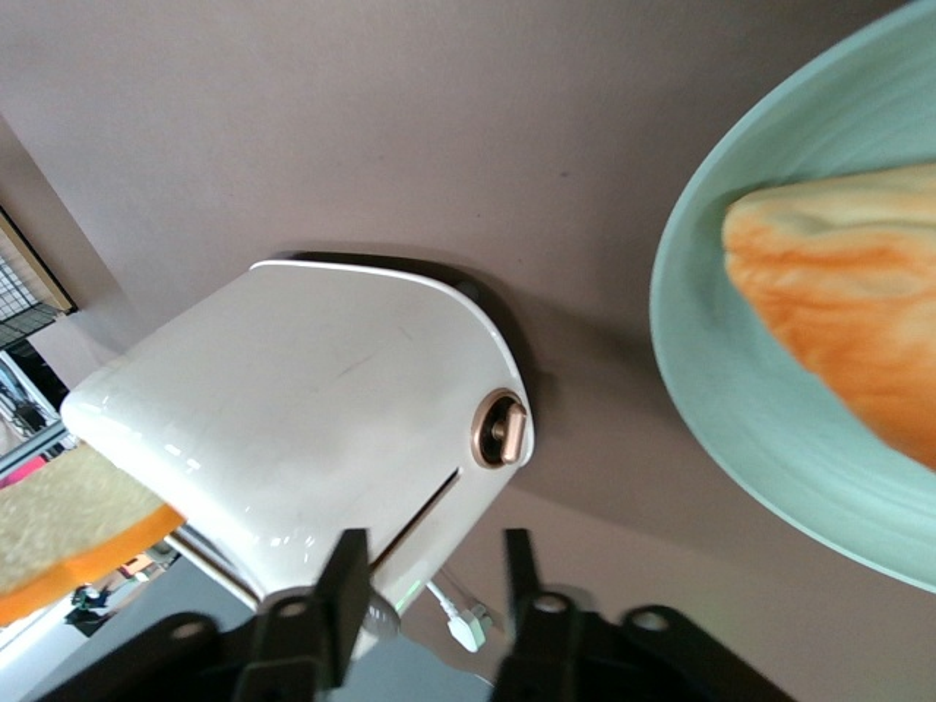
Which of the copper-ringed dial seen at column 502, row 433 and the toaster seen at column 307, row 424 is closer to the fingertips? the toaster
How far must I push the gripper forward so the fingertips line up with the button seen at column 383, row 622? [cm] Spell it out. four centimetres
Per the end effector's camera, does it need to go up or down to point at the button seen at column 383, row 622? down
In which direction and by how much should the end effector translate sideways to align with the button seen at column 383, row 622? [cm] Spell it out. left: two centimetres
